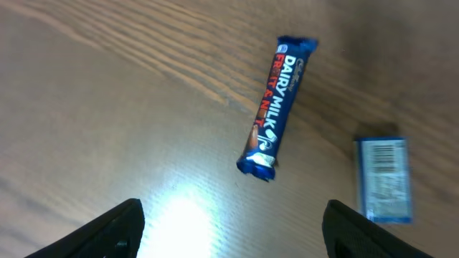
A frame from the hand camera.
### How far is the blue Dairy Milk bar from where the picture was taken? Measure in centimeters.
22 centimetres

### How far is the small blue packet from me, looking through this camera? Measure in centimeters.
21 centimetres

### What distance is there between the small blue packet at column 384, row 178 and the blue Dairy Milk bar at column 275, row 107? Measure in centimeters.
12 centimetres

